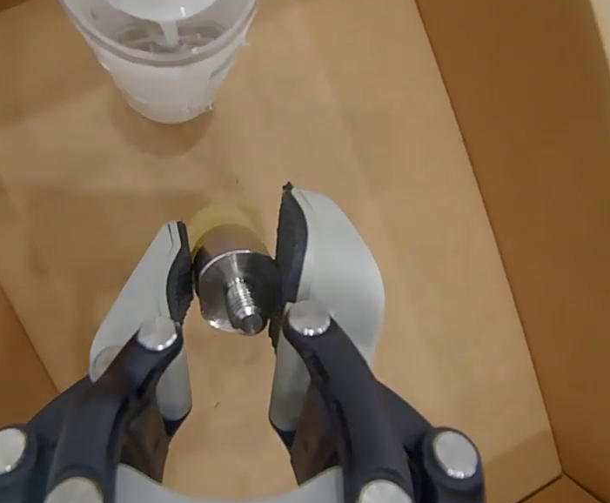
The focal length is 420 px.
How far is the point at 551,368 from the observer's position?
0.690ft

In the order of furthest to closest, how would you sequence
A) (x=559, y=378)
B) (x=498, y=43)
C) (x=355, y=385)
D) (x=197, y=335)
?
(x=559, y=378), (x=197, y=335), (x=498, y=43), (x=355, y=385)

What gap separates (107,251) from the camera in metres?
0.157

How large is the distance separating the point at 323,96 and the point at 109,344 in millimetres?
128

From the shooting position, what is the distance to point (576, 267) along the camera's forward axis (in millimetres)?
170

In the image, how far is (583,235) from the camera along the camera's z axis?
0.528 feet

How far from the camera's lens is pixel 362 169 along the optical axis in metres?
0.179

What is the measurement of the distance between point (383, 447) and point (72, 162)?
14.4 cm

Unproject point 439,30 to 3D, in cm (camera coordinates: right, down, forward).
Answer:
(5.5, -9.0, 16.9)

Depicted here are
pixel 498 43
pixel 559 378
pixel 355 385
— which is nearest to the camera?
pixel 355 385

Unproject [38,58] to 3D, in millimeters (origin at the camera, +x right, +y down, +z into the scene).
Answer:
(-99, -72, 138)

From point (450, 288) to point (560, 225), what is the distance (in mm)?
53

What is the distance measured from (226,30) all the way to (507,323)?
0.192m

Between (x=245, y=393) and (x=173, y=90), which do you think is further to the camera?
(x=245, y=393)

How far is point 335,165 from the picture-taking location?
176 mm

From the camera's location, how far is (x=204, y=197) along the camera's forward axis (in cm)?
16.4

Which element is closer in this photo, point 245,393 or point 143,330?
point 143,330

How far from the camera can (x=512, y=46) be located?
0.146 meters

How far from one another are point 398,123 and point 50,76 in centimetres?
14.1

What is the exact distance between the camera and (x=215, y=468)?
0.185 metres

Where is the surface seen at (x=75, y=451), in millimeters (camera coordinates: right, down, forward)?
(-36, 31, 62)

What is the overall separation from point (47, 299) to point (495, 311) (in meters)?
0.199

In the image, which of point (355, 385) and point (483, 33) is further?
point (483, 33)
